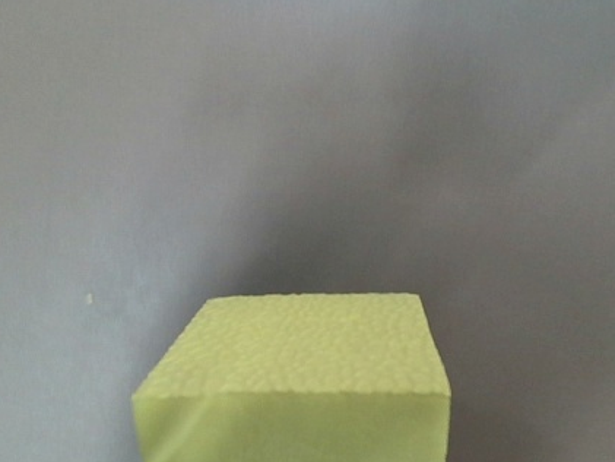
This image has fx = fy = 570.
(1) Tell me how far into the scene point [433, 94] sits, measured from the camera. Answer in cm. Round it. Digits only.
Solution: 26
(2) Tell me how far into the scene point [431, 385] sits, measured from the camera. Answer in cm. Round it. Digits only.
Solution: 10
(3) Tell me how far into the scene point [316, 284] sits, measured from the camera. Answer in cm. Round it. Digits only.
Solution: 29
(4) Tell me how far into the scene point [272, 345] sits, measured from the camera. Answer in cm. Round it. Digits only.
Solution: 12
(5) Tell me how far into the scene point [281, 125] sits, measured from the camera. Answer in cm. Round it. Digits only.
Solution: 27
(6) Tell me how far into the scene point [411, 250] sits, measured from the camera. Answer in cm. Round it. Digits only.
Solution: 28
